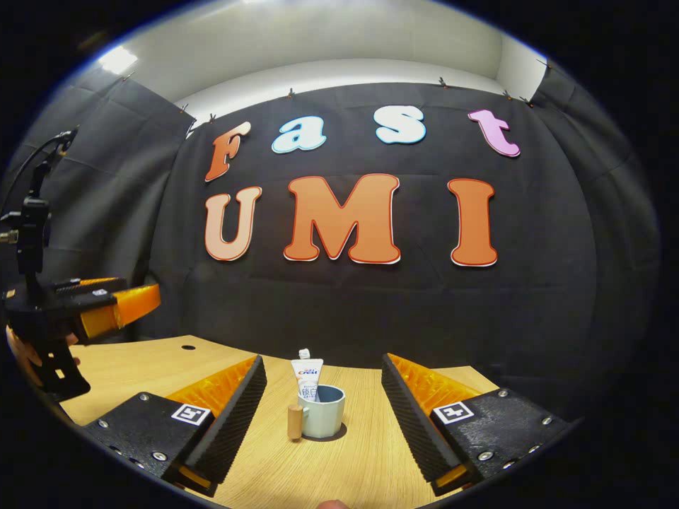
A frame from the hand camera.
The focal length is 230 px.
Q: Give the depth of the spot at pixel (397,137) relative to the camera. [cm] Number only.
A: 65.2
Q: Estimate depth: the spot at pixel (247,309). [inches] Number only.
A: 28.6
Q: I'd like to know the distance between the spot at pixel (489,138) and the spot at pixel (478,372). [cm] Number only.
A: 88.8
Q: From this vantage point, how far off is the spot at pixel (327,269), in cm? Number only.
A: 66.5
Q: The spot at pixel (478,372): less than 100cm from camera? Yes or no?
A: yes
